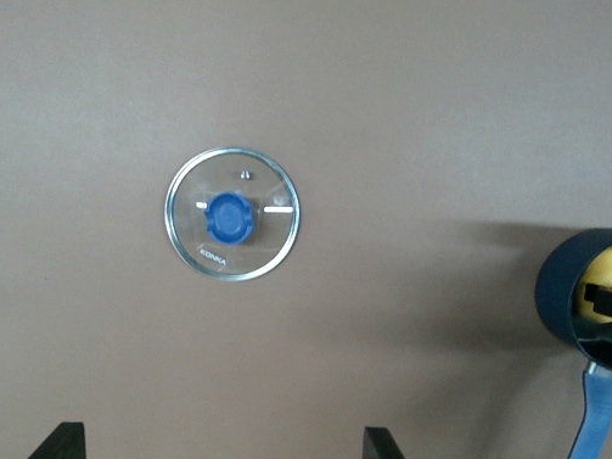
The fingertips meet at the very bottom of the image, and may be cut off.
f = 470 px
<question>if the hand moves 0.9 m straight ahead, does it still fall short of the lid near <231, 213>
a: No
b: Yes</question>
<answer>a</answer>
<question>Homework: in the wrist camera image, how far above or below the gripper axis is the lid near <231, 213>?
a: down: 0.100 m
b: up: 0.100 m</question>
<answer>b</answer>
